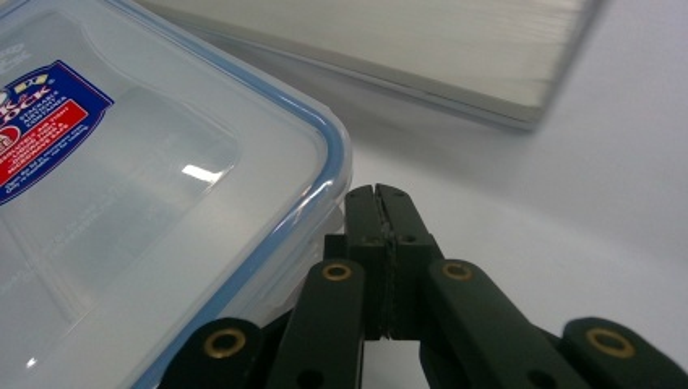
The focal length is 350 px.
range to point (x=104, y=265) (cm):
17
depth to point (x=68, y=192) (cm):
19
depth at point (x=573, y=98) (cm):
17
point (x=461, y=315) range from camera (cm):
6
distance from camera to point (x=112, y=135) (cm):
21
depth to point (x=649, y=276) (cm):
13
